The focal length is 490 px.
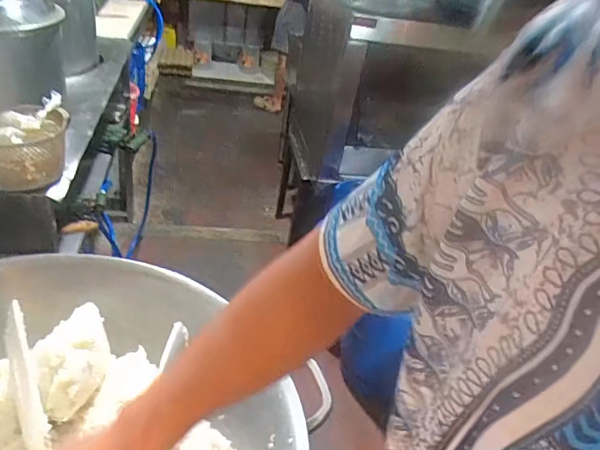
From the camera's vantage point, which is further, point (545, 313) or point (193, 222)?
point (193, 222)

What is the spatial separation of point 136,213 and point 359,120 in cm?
117.8

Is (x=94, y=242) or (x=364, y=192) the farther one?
(x=94, y=242)

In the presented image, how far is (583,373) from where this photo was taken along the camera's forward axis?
0.217 meters

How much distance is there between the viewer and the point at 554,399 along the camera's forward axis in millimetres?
226

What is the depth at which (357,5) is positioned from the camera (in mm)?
1321

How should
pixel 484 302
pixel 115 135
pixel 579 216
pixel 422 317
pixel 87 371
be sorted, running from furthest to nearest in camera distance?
pixel 115 135, pixel 87 371, pixel 422 317, pixel 484 302, pixel 579 216

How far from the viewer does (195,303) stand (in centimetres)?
78.3

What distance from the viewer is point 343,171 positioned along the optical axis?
67.45 inches

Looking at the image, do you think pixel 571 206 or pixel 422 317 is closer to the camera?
pixel 571 206

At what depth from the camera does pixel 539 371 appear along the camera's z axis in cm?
23.3

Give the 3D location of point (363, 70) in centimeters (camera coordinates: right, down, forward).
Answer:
(18.2, -44.9, 143.2)

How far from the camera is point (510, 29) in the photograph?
1377mm

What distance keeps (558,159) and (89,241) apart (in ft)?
5.703

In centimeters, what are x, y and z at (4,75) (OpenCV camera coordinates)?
(-59.1, -29.9, 94.2)

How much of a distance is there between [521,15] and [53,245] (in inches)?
51.47

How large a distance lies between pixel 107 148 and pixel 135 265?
0.975 meters

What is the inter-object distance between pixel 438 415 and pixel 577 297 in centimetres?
11.3

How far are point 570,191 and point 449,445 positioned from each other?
0.508 feet

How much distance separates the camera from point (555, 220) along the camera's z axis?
0.772ft

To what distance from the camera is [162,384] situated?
0.391m

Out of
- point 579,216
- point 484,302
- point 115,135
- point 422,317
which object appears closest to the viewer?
point 579,216

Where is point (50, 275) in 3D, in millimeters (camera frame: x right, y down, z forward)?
(-378, 76, 717)
